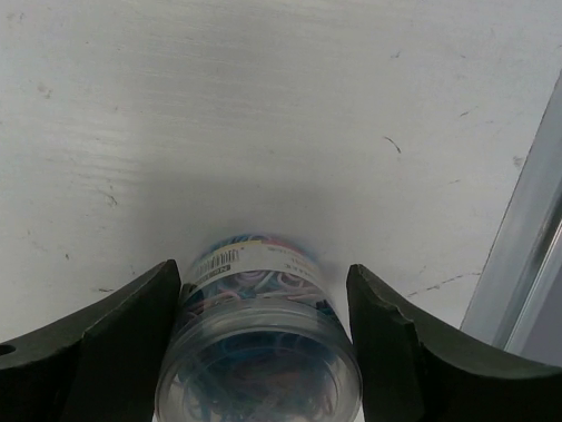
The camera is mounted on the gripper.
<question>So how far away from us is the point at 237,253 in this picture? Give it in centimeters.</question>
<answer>14.5 centimeters</answer>
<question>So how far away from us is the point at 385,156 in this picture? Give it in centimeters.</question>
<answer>15.3 centimeters</answer>
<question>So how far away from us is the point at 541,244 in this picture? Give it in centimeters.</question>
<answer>18.9 centimeters</answer>
